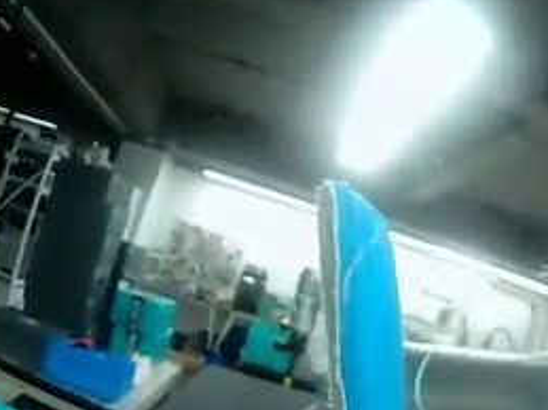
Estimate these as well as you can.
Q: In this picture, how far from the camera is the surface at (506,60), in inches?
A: 106.2
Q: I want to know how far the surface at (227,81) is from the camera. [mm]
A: 4860
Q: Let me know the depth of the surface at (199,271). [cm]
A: 639.5
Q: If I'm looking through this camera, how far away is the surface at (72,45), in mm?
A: 4256
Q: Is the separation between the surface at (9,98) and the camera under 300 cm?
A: nope
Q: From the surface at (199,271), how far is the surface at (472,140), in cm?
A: 417.4
